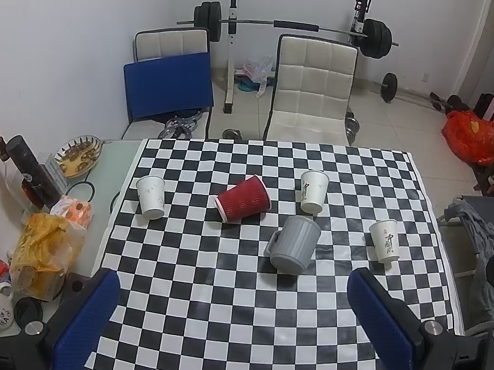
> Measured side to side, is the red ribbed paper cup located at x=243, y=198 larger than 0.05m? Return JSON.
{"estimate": true}
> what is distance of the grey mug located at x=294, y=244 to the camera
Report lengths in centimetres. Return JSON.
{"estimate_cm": 56.0}
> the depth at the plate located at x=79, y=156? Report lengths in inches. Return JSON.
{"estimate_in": 32.5}
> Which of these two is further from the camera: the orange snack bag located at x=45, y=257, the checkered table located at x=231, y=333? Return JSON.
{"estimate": "checkered table"}
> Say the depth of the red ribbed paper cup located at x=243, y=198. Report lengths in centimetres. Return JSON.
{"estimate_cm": 64.6}
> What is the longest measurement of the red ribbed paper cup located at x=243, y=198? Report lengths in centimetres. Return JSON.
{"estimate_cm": 12.3}
